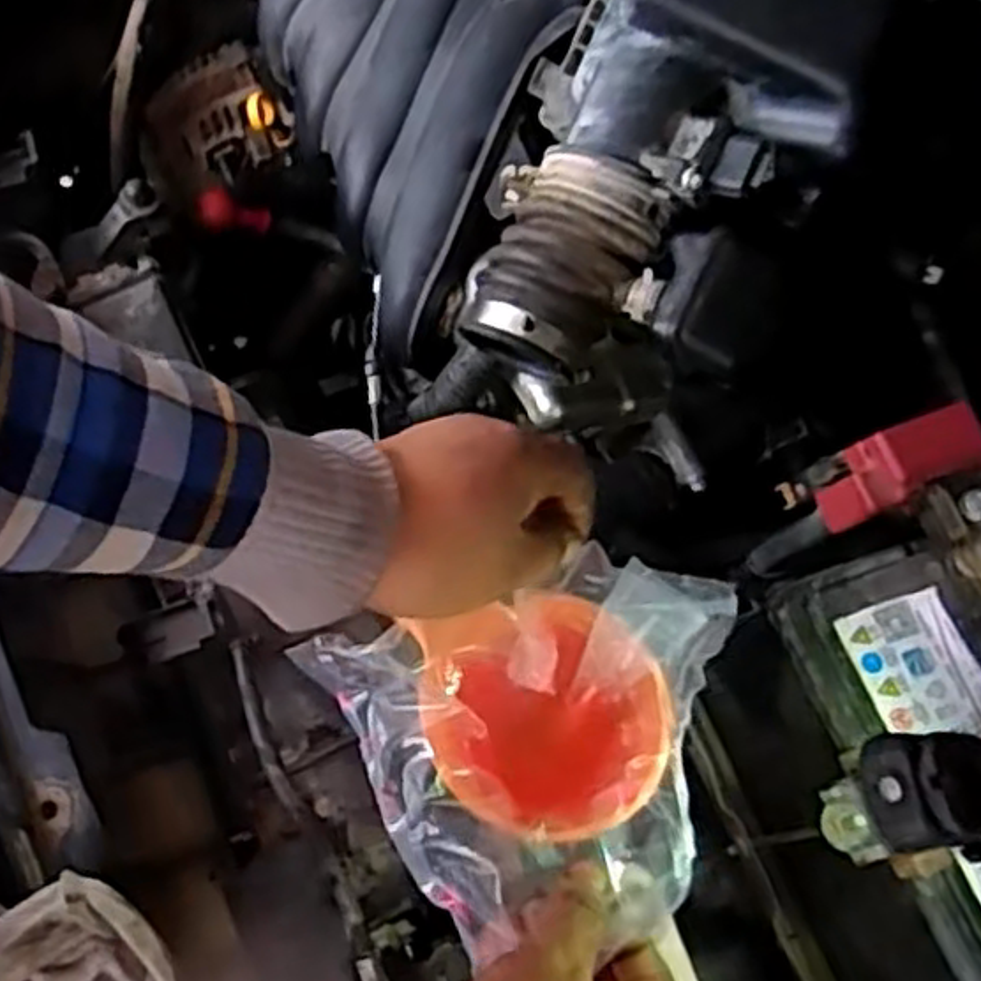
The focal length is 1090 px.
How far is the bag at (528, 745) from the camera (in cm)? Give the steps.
Opposite edges: (293, 652), (718, 652)
Actual span ≈ 19.0 cm
Apparent span = 718 − 293 = 425 px
Distance from the camera = focal length × actual span ÷ apparent span = 1090 × 19.0 ÷ 425 = 48.7 cm
